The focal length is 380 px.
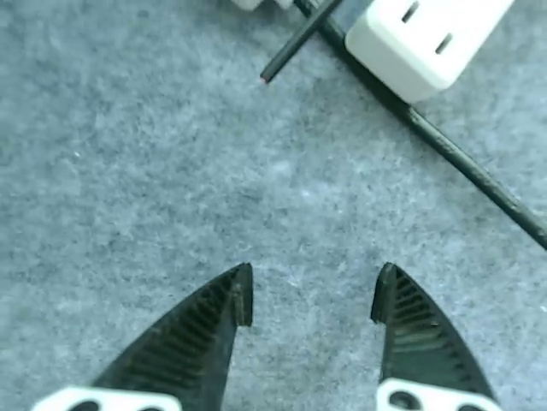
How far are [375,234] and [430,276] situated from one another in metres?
0.029

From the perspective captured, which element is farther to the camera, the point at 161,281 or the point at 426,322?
the point at 161,281

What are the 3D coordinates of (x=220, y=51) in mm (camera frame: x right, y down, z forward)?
(-25, -60, 150)

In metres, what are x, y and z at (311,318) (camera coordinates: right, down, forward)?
(0.011, 0.046, 0.160)

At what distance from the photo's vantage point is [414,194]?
0.521 ft

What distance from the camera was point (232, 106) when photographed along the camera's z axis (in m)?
0.153

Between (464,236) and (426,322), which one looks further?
(464,236)

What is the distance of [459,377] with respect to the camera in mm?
85

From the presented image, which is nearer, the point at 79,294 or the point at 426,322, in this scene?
the point at 426,322

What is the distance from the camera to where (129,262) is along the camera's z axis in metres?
0.154

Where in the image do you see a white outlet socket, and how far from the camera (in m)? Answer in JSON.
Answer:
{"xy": [423, 38], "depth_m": 0.125}

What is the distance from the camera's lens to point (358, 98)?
155 millimetres

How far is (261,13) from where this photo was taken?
14.9cm

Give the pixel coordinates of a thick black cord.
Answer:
[466, 167]

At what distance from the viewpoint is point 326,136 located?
156 millimetres

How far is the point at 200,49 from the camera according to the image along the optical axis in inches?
5.90

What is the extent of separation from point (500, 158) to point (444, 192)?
2.6 centimetres

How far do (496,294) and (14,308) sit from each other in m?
0.196

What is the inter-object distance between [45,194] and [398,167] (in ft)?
0.461
